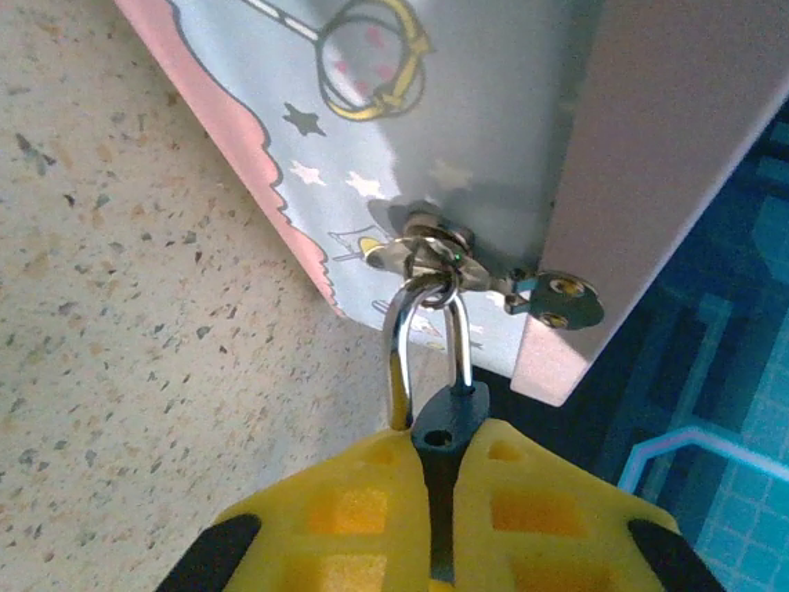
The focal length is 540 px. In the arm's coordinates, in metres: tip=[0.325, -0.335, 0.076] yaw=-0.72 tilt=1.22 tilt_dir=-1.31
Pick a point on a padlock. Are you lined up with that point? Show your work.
Padlock: pixel (451, 412)
Going straight down, the gripper lands at: (152, 320)
Error right in the image ≈ 0.007 m
Error up in the image ≈ 0.004 m
Image right, in the arm's axes = (cos(yaw), sin(yaw)) = (cos(-0.72), sin(-0.72)) = (0.752, -0.659)
Image up, in the arm's axes = (-sin(yaw), cos(yaw)) = (0.659, 0.752)
Move = error right × image right + error up × image up = 0.007 × (0.752, -0.659) + 0.004 × (0.659, 0.752) = (0.008, -0.002) m
Target = tip + move = (0.325, -0.335) + (0.008, -0.002) = (0.333, -0.337) m
Distance to move = √(0.008² + (-0.002)²) = 0.008 m
Lined up (within 0.02 m)? 0.008 < 0.02, so yes
